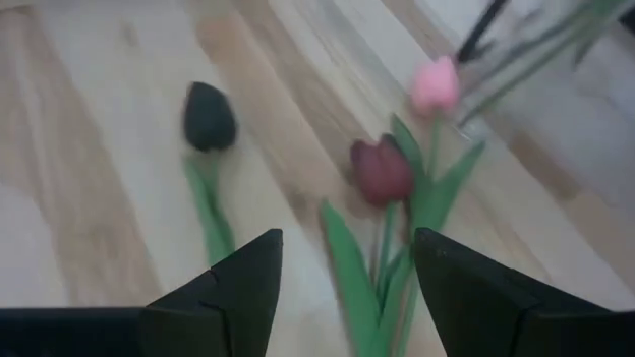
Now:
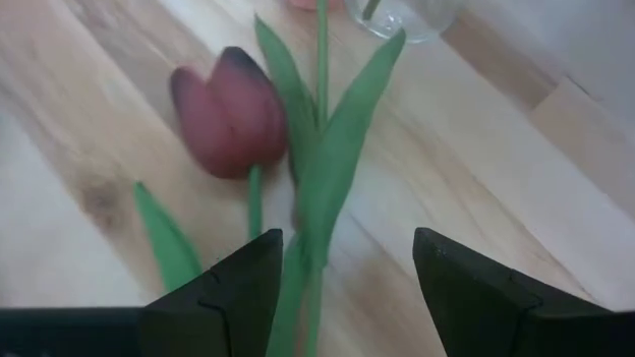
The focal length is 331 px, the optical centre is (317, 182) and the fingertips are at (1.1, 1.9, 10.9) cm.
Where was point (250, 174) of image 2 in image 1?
[387, 206]
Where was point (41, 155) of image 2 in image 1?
[270, 172]
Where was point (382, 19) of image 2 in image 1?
[469, 129]
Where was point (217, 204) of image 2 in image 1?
[361, 218]
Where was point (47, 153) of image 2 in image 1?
[273, 172]
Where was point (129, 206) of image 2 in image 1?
[313, 209]
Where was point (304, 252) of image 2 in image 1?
[409, 257]
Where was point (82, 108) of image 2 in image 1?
[293, 150]
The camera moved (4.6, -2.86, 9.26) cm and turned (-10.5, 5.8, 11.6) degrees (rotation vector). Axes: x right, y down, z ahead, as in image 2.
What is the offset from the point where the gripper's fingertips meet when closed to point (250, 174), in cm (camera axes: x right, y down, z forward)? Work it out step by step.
Match in image 1: (387, 206)
Lens distortion: small
With the camera's turn undone = (387, 206) rotated by (10.5, -5.8, -11.6) degrees = (350, 134)
Disparity in x = 350 - 250 = 100 px
Pixels from centre = 350 - 317 = 33 px
Depth = (focal length * move right - pixels from centre * move ahead) / disparity = (331 * 4.6 - 33 * 9.26) / 100 = (1522.6 - 305.58) / 100 = 1217.02 / 100 = 12.2 cm
Right of the camera = (x - centre x) * depth / focal length = (250 - 317) * 12.2 / 331 = -2.5 cm
Down from the camera = (y - centre y) * depth / focal length = (174 - 182) * 12.2 / 331 = -0.3 cm
Offset = (right, down, depth) - fingertips = (-2.5, -0.3, 12.2) - (1.1, 1.9, 10.9) = (-3.6, -2.2, 1.3) cm
Between the fingers? no
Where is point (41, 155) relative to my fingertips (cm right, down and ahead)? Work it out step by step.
Match in image 1: (270, 172)
Lens distortion: small
With the camera's turn undone = (270, 172) rotated by (10.5, -5.8, -11.6) degrees = (227, 123)
Disparity in x = 227 - 41 = 186 px
Pixels from centre = 227 - 317 = -90 px
Depth = (focal length * move right - pixels from centre * move ahead) / disparity = (331 * 4.6 - (-90) * 9.26) / 186 = (1522.6 - (-833.4)) / 186 = 2356 / 186 = 12.7 cm
Right of the camera: about -10.8 cm
Down from the camera: about -1.1 cm
Offset = (right, down, depth) - fingertips = (-10.8, -1.1, 12.7) - (1.1, 1.9, 10.9) = (-11.9, -3.0, 1.8) cm
Between the fingers? no
